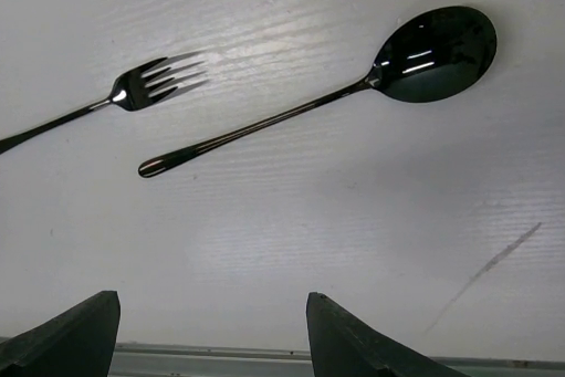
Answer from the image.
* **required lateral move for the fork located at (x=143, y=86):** left
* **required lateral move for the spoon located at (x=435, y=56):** right
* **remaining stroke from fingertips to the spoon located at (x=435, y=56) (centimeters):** 11
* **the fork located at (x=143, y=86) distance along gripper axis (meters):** 0.17
